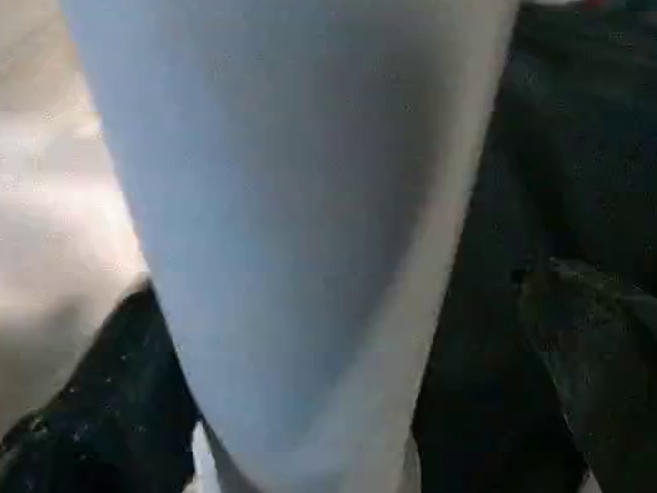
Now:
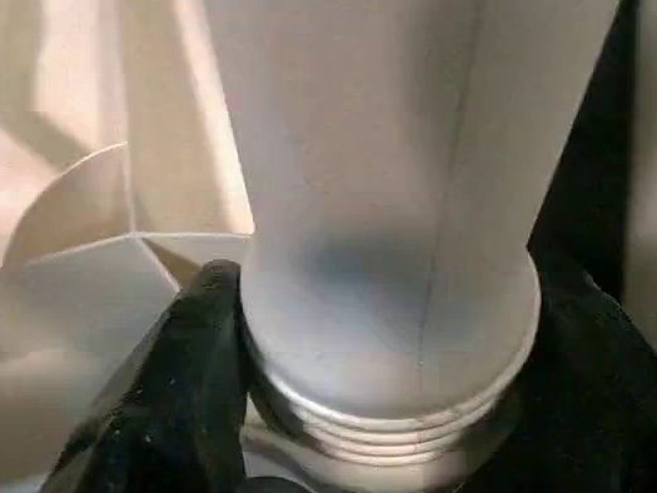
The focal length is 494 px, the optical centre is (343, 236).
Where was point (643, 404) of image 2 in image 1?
on the gripper
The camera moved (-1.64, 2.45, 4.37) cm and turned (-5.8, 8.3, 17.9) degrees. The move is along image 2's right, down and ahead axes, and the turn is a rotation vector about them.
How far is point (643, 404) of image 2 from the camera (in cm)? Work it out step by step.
Match in image 1: it moves with the camera, so can't triangulate
Estimated depth ≈ 6.0 cm
